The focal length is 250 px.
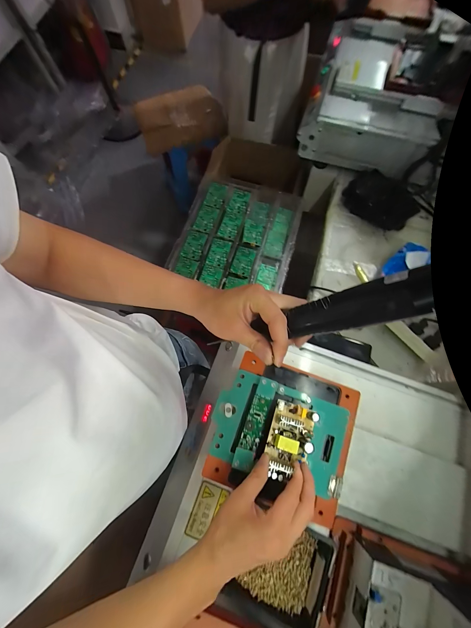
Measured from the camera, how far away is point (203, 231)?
0.804 metres

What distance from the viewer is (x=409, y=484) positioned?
39.1 cm

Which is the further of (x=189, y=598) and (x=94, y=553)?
(x=94, y=553)

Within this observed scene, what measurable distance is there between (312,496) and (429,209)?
0.869 metres

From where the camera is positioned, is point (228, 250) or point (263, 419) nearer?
point (263, 419)

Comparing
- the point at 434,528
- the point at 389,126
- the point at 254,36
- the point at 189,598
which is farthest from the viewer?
the point at 254,36

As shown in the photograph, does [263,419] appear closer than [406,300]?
No

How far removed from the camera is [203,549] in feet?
0.897

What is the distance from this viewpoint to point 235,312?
282mm

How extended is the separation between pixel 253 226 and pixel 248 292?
60.2cm

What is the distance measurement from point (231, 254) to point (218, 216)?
0.146 metres

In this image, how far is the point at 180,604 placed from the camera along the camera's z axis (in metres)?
0.251

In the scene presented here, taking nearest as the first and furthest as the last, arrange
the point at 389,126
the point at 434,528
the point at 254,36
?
the point at 434,528
the point at 389,126
the point at 254,36

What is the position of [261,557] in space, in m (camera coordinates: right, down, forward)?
(0.028, 0.265, 0.263)

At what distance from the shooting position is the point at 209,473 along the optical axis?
1.192 feet

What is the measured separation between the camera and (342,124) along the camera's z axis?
2.159 ft

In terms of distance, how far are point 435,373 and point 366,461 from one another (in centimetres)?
34.8

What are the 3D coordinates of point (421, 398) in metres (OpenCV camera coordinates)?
(0.348, 0.156, 0.453)

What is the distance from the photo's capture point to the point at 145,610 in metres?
0.250

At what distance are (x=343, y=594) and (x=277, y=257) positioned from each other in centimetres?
75.1

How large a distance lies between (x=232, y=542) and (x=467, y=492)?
1.295ft

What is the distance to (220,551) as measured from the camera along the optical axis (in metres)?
0.265

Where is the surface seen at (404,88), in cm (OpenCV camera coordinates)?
(43.6, -58.3, 63.7)
